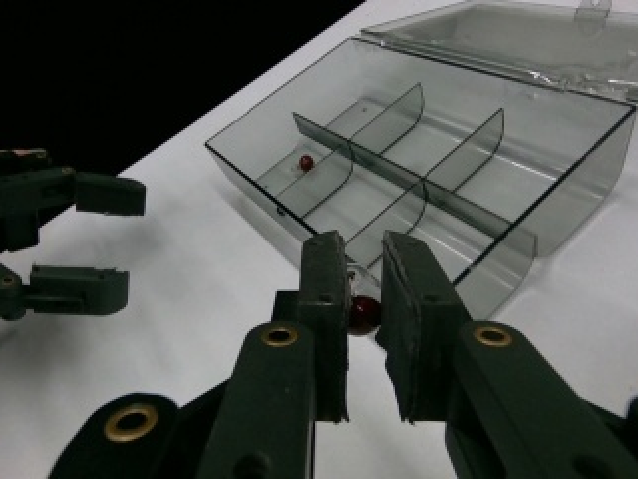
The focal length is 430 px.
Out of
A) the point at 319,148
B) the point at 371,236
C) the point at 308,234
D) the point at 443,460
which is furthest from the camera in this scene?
the point at 319,148

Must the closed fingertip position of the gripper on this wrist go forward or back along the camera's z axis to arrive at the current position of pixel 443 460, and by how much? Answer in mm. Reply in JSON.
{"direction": "forward", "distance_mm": 39}

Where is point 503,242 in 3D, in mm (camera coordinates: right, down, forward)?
(64, 1, 148)

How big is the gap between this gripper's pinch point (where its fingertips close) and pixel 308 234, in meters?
0.080

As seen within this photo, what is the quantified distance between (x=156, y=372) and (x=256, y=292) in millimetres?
65

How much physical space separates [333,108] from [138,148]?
1032 mm

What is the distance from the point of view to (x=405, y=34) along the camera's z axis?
0.270 metres

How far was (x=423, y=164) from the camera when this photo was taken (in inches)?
9.67

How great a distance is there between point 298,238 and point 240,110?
184mm

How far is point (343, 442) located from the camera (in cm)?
16.8

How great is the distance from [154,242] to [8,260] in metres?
0.143

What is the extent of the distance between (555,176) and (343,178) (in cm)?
11.3

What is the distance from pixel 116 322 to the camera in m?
0.257

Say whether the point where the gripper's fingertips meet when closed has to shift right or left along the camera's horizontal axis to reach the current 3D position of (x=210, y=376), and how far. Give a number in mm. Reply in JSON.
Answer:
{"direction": "left", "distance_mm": 63}

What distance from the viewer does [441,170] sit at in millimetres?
210

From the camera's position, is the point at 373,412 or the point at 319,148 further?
the point at 319,148

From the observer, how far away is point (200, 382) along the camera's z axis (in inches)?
8.24

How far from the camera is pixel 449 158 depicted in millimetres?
211

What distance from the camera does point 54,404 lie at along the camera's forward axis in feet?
0.764

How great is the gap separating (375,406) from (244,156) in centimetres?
17.7

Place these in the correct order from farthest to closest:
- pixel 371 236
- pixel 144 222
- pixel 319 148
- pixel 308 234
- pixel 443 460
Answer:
pixel 144 222
pixel 319 148
pixel 371 236
pixel 308 234
pixel 443 460

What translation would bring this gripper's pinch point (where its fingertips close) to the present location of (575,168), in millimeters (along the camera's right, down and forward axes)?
(83, -34, 44)

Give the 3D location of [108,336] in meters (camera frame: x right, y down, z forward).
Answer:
(-0.122, 0.056, 0.252)

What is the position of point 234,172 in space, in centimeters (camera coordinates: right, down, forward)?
(-4.8, -3.8, 24.5)

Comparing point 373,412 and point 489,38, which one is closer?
point 373,412

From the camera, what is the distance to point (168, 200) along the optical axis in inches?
12.64
